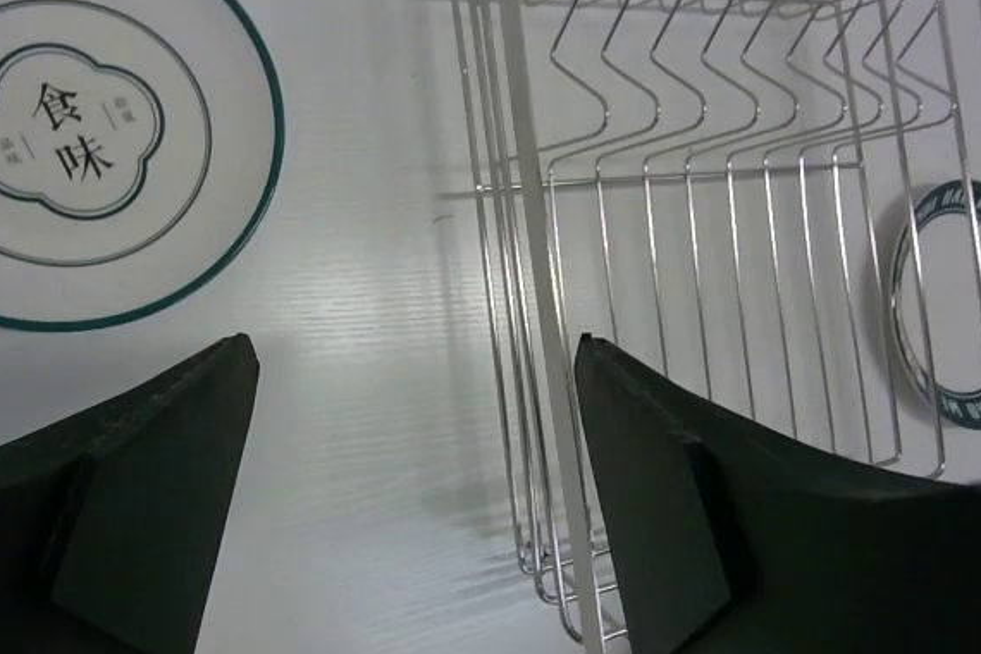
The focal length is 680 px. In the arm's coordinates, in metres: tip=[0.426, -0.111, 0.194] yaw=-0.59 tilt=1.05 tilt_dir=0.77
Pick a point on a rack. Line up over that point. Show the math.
Rack: at (713, 117)
Where the gripper would land: (291, 361)
Error right in the image: about 0.256 m
Error up in the image: about 0.150 m
Image right, in the arm's axes = (cos(yaw), sin(yaw)) = (cos(-0.59), sin(-0.59)) = (0.831, -0.556)
Image up, in the arm's axes = (-sin(yaw), cos(yaw)) = (0.556, 0.831)
Move = error right * image right + error up * image up = 0.256 * (0.831, -0.556) + 0.150 * (0.556, 0.831) = (0.296, -0.018) m
Target = tip + move = (0.426, -0.111) + (0.296, -0.018) = (0.722, -0.129) m
Distance to move = sqrt(0.296^2 + (-0.018)^2) = 0.297 m
Lined up before moving (within 0.02 m)? 0.297 >= 0.02, so no
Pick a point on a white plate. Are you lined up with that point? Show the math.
White plate: at (85, 100)
Where the gripper would land: (291, 361)
Error right in the image: about -0.094 m
Error up in the image: about 0.113 m
Image right, in the arm's axes = (cos(yaw), sin(yaw)) = (cos(-0.59), sin(-0.59)) = (0.831, -0.556)
Image up, in the arm's axes = (-sin(yaw), cos(yaw)) = (0.556, 0.831)
Move = error right * image right + error up * image up = -0.094 * (0.831, -0.556) + 0.113 * (0.556, 0.831) = (-0.015, 0.146) m
Target = tip + move = (0.426, -0.111) + (-0.015, 0.146) = (0.411, 0.035) m
Distance to move = sqrt((-0.015)^2 + 0.146^2) = 0.147 m
Lined up (within 0.02 m)? 0.147 >= 0.02, so no
